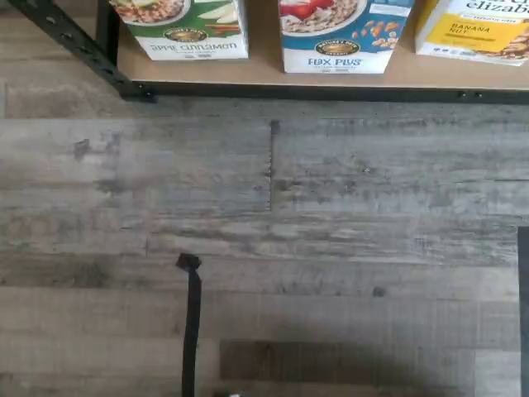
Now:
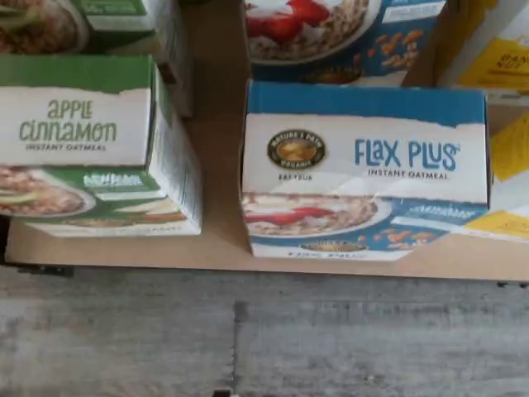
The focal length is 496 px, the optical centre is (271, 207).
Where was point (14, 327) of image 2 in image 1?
[117, 138]
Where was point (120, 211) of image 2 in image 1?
[201, 17]
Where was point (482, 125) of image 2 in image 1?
out of view
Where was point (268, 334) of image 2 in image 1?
[294, 142]
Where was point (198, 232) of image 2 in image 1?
[246, 56]
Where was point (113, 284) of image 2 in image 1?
[185, 108]
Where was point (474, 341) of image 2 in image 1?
[443, 145]
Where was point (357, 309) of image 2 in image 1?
[359, 124]
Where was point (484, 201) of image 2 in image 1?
out of view
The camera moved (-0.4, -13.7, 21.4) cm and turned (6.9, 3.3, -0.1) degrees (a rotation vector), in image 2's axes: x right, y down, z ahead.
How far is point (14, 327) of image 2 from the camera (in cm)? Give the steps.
Match in image 1: (117, 138)
Lens distortion: small
Corrected for the turn = (117, 138) rotated by (-6.9, -3.3, 0.1) degrees = (87, 197)
Parallax in y = 197 - 327 = -130 px
Pixels from centre = 197 - 207 = -10 px
Depth = (focal length * move down - pixels from centre * move ahead) / parallax = (496 * (-13.7) - (-10) * 21.4) / (-130) = (-6795.2 - (-214)) / (-130) = -6581.2 / (-130) = 50.6 cm
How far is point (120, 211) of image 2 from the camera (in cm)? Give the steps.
Match in image 1: (201, 17)
Lens distortion: small
Corrected for the turn = (201, 17) rotated by (-6.9, -3.3, 0.1) degrees = (175, 81)
Parallax in y = 81 - 211 = -130 px
Pixels from centre = 81 - 207 = -126 px
Depth = (focal length * move down - pixels from centre * move ahead) / parallax = (496 * (-13.7) - (-126) * 21.4) / (-130) = (-6795.2 - (-2696.4)) / (-130) = -4098.8 / (-130) = 31.5 cm
